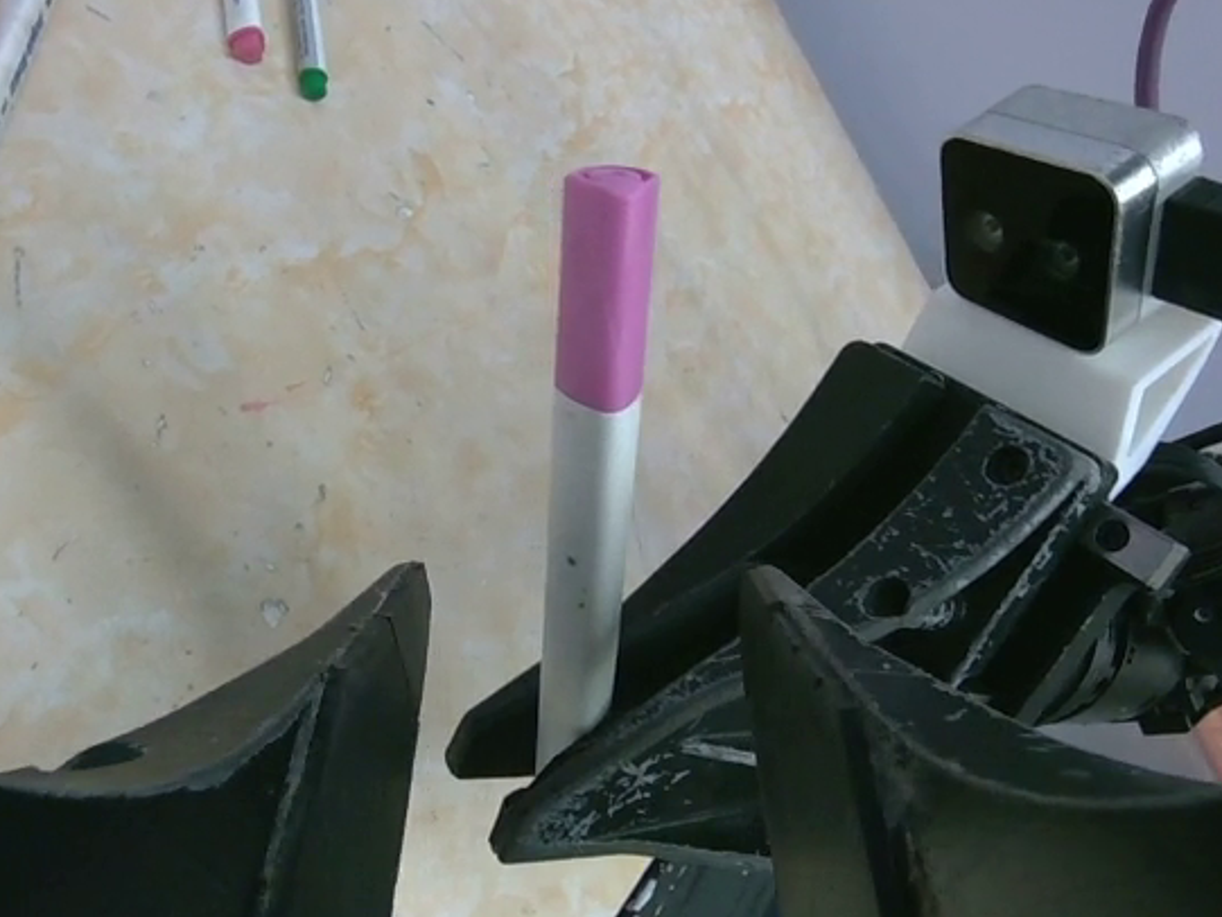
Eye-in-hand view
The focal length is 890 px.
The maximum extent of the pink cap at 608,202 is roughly 3.1cm.
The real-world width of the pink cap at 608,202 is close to 1.1cm.
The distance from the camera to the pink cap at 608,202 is 10.6cm.
